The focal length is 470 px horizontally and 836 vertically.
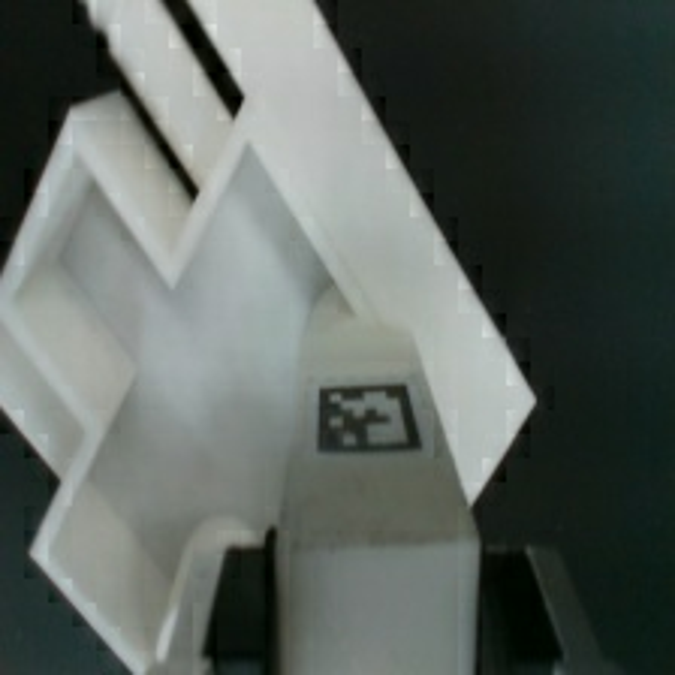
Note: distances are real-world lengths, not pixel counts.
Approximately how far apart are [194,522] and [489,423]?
0.11m

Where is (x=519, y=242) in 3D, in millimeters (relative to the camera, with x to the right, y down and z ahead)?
(59, -17, 158)

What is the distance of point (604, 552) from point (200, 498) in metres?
0.15

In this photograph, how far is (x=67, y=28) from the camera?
0.14 meters

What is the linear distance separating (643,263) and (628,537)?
0.06 metres

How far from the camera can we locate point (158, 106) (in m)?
0.13

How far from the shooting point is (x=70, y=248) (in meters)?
0.15

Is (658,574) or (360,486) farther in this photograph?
(658,574)

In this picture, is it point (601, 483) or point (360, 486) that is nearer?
point (360, 486)

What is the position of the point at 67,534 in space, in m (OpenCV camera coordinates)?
(-0.089, 0.037, 0.154)

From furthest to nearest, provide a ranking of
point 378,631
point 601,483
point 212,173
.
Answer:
1. point 601,483
2. point 212,173
3. point 378,631

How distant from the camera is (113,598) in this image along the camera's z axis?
157 mm

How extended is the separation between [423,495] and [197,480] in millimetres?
118

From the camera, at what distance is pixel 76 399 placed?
0.451 feet

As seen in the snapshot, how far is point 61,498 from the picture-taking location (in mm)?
145

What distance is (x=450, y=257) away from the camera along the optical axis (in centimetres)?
12.9

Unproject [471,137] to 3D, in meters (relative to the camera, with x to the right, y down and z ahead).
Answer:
(0.041, -0.035, 0.151)

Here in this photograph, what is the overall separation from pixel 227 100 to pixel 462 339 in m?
0.08

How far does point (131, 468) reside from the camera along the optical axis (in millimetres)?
170

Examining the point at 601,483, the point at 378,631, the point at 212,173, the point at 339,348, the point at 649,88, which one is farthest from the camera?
the point at 601,483

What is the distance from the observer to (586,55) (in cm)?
14.7

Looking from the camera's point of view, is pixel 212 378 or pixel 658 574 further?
pixel 658 574
